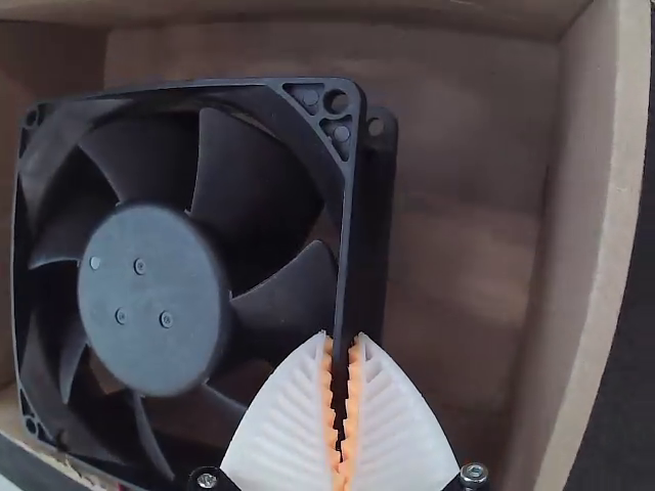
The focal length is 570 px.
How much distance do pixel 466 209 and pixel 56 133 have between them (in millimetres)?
125

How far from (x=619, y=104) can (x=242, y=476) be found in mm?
99

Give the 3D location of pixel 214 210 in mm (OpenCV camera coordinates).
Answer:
(-29, -12, 133)

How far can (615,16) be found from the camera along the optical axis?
0.08 metres

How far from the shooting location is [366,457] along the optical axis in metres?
0.11

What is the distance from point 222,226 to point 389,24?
84 millimetres

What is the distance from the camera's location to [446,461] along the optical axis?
0.10m

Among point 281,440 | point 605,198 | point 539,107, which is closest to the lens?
point 605,198

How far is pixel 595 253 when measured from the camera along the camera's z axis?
91mm

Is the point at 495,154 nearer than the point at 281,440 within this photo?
No

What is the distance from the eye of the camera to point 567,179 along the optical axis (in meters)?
0.13

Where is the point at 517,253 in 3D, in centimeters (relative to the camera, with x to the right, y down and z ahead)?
(5.6, -0.1, 16.7)

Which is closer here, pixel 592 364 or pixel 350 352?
pixel 592 364

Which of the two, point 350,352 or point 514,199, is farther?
point 514,199

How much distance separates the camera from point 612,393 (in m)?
0.17

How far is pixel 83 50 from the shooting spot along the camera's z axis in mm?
178

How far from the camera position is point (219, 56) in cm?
18.1

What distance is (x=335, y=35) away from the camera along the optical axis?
0.17 m

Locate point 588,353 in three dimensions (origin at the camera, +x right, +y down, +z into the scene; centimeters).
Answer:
(4.5, 1.7, 8.9)

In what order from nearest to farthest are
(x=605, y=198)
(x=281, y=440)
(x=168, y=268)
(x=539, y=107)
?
(x=605, y=198)
(x=281, y=440)
(x=168, y=268)
(x=539, y=107)

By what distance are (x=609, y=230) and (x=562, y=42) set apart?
8.5cm

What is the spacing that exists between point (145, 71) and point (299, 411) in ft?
0.47
